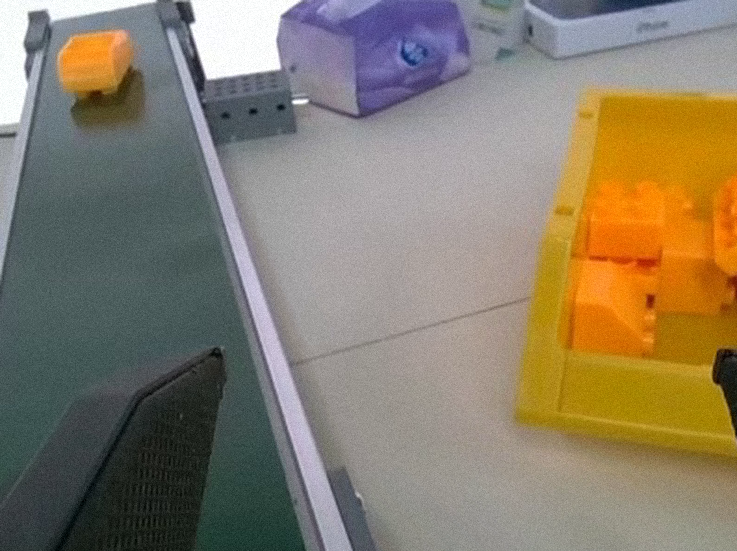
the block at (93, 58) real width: 1.7 in.
